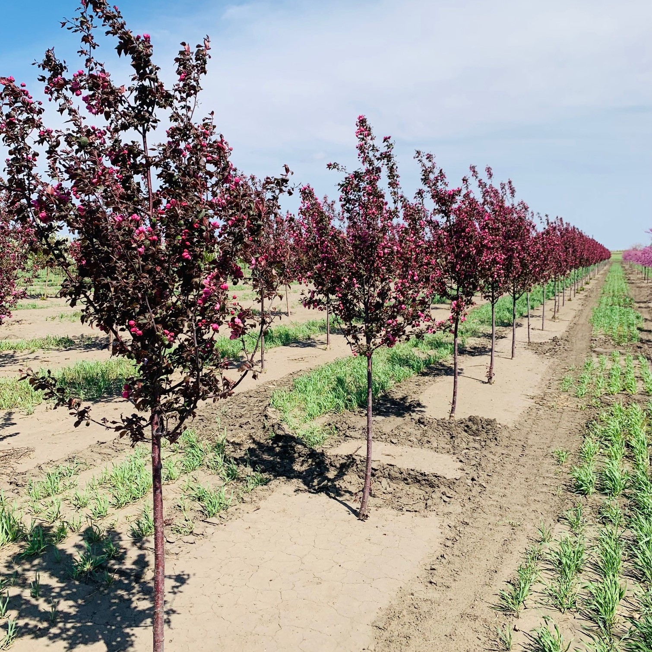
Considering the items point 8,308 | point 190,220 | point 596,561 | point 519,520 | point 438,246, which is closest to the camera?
point 190,220

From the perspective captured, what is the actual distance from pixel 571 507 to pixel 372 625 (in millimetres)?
3980

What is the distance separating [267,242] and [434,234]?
7.42 m

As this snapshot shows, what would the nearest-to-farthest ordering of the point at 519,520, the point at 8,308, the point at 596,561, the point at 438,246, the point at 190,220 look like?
the point at 190,220, the point at 596,561, the point at 519,520, the point at 438,246, the point at 8,308

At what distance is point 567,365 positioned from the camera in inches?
653

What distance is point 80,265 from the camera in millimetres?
3998

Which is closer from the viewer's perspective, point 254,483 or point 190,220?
point 190,220

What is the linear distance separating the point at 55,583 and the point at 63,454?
4163mm

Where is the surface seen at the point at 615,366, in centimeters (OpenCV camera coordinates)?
(916, 128, 1517)

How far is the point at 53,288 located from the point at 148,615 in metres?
43.8

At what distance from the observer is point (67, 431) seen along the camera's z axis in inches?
427

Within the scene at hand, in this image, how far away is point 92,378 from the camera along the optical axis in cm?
1423

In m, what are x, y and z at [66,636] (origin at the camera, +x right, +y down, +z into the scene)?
(-2.73, 3.27, 5.05)

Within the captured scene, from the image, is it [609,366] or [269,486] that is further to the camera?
[609,366]

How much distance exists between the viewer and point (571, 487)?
809 centimetres

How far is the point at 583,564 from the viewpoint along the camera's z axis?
5965 mm

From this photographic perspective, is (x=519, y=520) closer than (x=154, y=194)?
No

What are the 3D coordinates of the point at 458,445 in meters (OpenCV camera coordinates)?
(2.75, 2.47, 9.93)

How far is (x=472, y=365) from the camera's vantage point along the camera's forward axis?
16.7 metres

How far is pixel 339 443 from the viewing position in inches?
392

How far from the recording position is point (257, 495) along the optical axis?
26.6 feet

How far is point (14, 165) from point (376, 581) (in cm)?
579

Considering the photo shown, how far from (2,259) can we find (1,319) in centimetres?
163
